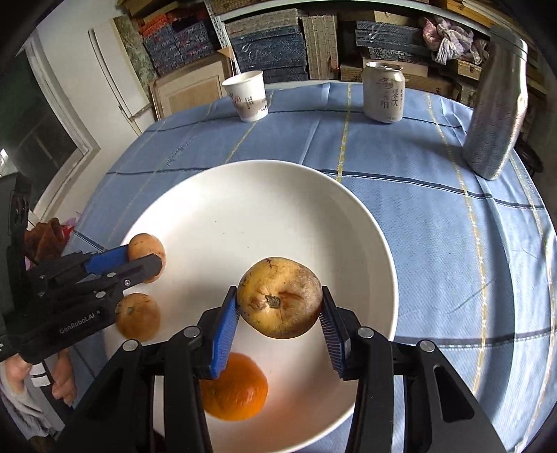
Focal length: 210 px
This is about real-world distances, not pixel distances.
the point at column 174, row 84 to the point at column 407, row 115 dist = 52.2 in
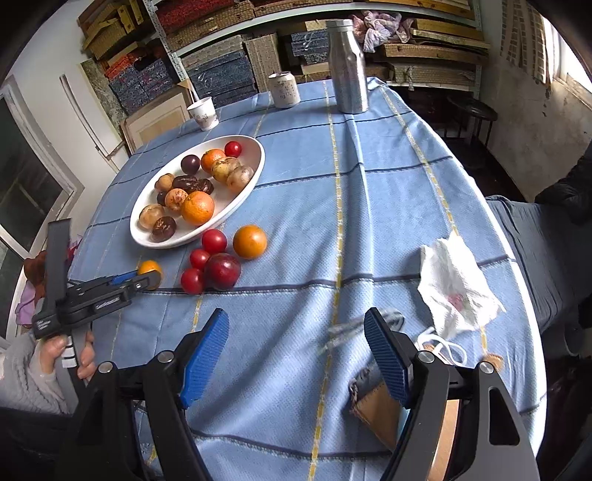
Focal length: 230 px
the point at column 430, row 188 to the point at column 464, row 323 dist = 6.8 in
